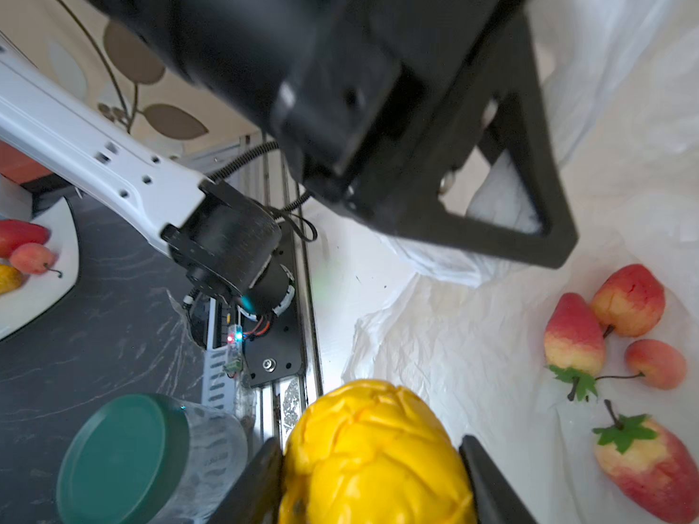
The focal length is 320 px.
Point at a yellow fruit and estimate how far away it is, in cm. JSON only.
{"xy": [378, 505], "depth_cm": 6.6}
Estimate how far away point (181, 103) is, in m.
0.498
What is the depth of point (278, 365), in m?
0.341
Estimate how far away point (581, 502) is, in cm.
25.2
